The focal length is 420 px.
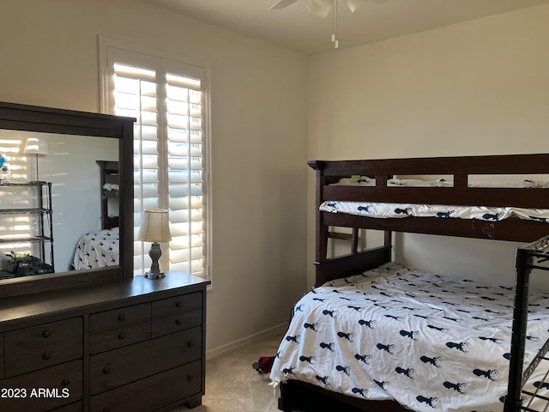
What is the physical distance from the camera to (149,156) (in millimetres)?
2803

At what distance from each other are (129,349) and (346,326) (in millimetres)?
1159

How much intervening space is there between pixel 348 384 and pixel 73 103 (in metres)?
2.21

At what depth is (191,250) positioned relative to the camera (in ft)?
10.1

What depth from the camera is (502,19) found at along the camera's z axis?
2900 millimetres

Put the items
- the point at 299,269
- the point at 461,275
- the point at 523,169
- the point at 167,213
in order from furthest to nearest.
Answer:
the point at 299,269 > the point at 461,275 > the point at 167,213 > the point at 523,169

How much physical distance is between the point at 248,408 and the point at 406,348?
3.46 feet

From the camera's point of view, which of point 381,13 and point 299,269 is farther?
point 299,269

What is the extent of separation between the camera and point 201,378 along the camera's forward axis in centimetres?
256

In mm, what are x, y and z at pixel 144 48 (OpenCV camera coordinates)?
(-842, -1020, 2742)

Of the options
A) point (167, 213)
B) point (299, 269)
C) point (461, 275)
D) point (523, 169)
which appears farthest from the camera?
point (299, 269)

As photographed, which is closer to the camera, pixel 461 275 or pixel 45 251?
pixel 45 251

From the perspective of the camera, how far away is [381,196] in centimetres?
248

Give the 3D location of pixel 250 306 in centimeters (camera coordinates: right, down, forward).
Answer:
(-21, 85, 355)

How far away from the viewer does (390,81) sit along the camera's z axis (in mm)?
3459

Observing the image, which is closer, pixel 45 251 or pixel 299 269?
pixel 45 251

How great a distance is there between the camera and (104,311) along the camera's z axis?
2111mm

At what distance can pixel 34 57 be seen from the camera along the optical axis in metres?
2.31

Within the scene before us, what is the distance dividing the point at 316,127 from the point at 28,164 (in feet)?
8.11

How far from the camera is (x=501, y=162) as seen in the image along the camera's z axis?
6.81ft

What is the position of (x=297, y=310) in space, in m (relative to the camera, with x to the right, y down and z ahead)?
(0.14, 0.63, 2.56)

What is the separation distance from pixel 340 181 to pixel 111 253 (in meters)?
1.80

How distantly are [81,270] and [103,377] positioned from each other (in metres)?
0.59
